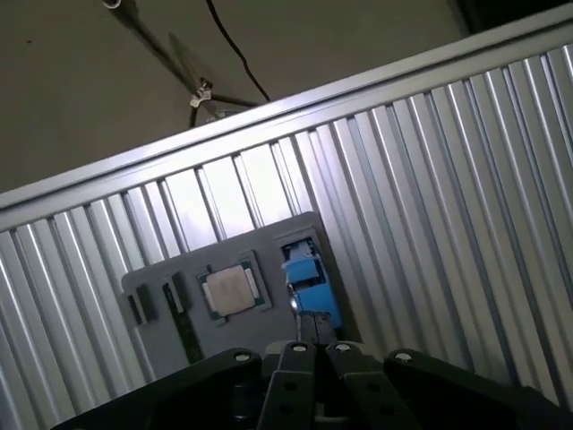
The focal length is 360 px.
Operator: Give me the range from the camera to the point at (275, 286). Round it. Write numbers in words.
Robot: Fourteen inches.
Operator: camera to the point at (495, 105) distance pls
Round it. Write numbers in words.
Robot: Fourteen inches.
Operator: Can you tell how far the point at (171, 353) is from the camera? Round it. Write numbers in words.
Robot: Fourteen inches.
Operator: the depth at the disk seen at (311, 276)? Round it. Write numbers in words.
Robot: Eight inches.
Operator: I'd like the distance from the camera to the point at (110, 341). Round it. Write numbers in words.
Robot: Fourteen inches.
